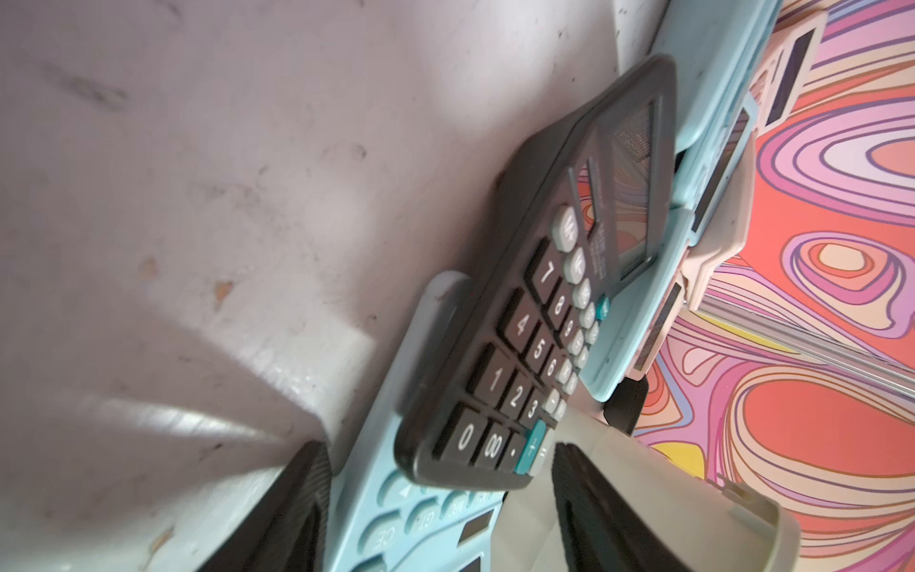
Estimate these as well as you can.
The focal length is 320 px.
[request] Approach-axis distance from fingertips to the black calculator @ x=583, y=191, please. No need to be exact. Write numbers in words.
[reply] Thirty-seven millimetres.
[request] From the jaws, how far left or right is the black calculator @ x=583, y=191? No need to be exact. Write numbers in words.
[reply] Right: thirty-eight millimetres.
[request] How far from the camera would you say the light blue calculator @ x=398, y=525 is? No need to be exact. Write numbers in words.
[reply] One hundred five millimetres.
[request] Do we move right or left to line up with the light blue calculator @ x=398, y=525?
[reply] Left.
